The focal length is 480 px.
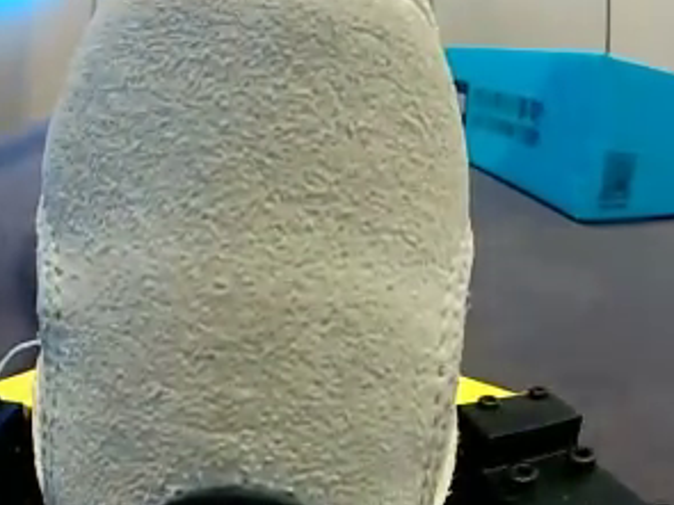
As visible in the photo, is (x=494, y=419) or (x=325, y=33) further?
(x=494, y=419)

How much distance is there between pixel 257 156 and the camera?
65 millimetres

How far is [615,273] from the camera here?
0.942ft

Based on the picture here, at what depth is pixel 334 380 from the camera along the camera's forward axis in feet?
0.218

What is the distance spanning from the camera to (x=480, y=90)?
0.524m

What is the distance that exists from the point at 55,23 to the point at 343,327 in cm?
200.3

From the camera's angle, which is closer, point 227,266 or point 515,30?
point 227,266

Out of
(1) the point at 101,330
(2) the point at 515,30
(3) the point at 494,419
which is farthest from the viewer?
(2) the point at 515,30

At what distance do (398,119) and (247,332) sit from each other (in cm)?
3.8

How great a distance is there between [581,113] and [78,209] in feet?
1.338

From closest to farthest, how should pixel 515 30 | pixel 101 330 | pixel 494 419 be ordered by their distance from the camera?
pixel 101 330 → pixel 494 419 → pixel 515 30

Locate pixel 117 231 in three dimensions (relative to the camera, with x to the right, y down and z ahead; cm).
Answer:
(-3.1, -0.2, 6.3)

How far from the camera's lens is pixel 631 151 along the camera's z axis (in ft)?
1.206

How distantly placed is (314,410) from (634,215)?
0.441 metres

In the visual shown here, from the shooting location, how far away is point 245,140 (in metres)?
0.065

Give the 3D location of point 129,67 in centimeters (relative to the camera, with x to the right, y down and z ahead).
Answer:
(-3.0, -2.7, 6.2)

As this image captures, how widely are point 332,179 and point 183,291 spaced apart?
0.085 ft

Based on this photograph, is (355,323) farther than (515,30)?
No

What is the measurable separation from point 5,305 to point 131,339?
17.9 centimetres

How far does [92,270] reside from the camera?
0.205ft

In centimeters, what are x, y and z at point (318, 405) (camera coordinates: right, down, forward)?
(-0.2, 2.2, 6.6)

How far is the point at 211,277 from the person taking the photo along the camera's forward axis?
64 millimetres

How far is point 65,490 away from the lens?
6.2 cm
